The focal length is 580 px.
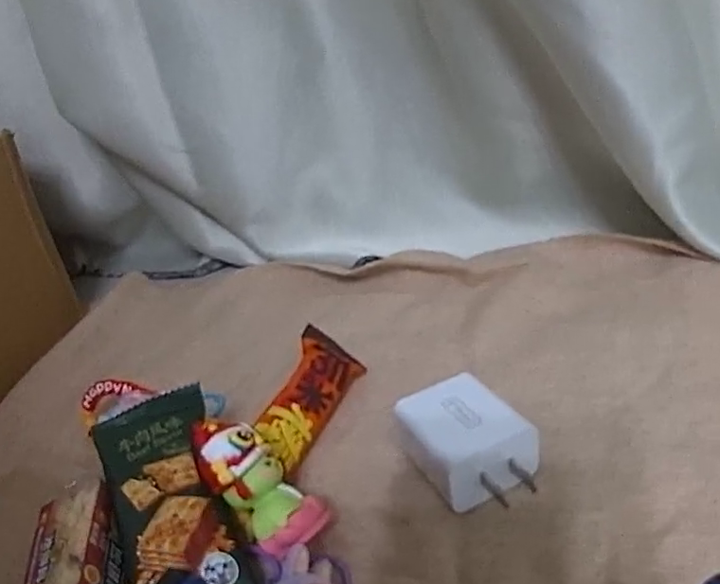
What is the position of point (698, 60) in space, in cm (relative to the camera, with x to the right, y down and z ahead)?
(16.8, -13.1, 25.0)

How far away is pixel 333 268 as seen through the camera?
14.78 inches

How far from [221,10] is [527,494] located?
33.4 cm

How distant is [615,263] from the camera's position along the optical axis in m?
0.312

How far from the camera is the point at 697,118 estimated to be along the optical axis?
0.863 ft

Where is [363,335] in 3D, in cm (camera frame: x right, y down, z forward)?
(0.2, 2.3, 31.2)

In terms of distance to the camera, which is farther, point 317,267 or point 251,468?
point 317,267

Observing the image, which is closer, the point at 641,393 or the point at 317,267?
the point at 641,393

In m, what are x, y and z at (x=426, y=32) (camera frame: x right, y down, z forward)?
(0.034, -0.157, 0.323)

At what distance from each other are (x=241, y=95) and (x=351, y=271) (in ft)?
0.469

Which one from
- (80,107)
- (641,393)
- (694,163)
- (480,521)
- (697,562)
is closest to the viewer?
(697,562)

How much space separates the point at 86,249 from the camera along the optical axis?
20.76 inches

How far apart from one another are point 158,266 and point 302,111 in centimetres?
19.8

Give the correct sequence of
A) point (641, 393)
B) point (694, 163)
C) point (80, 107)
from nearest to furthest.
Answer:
point (641, 393), point (694, 163), point (80, 107)

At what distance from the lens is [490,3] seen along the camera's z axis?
0.913 ft

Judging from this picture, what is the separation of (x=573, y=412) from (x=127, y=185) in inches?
15.24

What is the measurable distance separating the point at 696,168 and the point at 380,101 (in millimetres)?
197

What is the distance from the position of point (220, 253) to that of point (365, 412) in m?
0.225

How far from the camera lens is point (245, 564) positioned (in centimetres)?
18.5

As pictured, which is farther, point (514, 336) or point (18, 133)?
point (18, 133)

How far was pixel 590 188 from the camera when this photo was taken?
0.334 meters

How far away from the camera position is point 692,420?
20.4cm

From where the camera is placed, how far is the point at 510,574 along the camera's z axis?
6.73 inches
